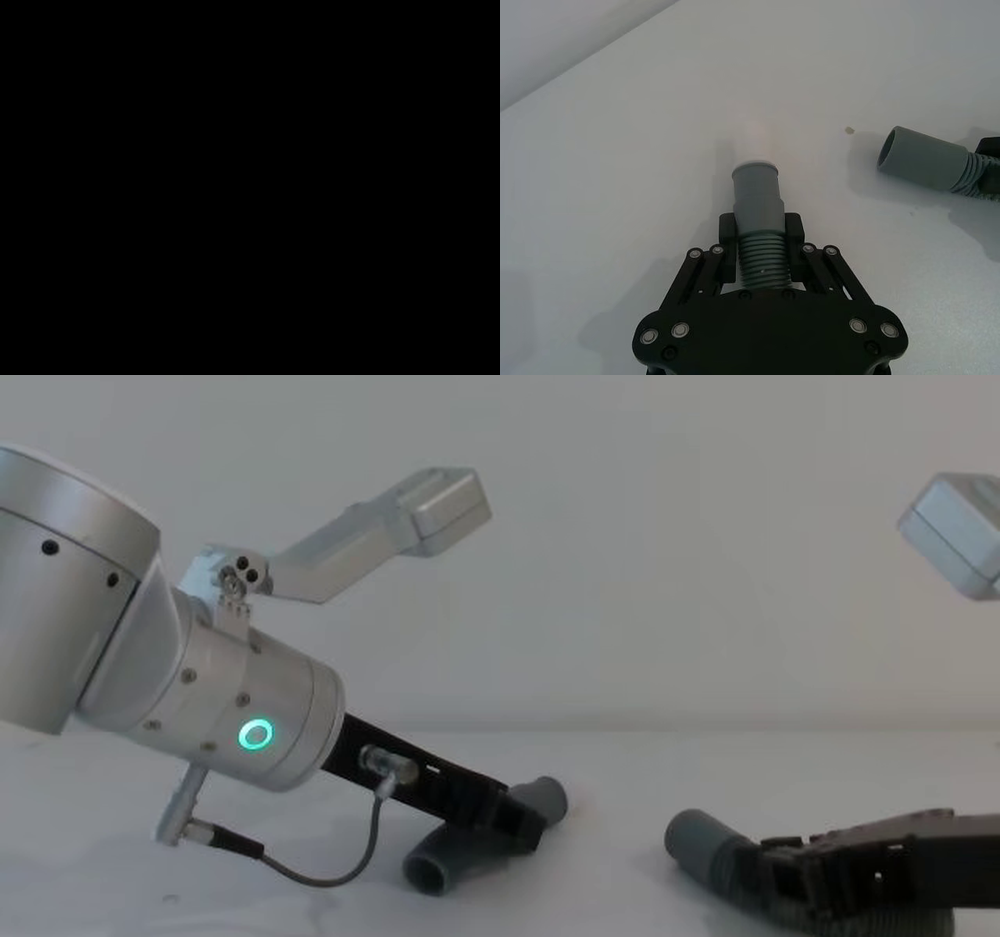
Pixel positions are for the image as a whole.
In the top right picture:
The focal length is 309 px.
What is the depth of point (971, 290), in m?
0.17
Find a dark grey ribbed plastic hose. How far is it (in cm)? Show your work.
Position in the image: (969, 174)
Edge pixels: (935, 190), (950, 142)
Size in the image = √((950 − 935)² + (190 − 142)²) = 50 px
Actual size ≈ 2.9 cm
Depth = focal length × actual size ÷ size in the image = 309 × 2.9 ÷ 50 = 17.9 cm
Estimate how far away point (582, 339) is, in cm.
13.0
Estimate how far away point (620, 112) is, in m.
0.18
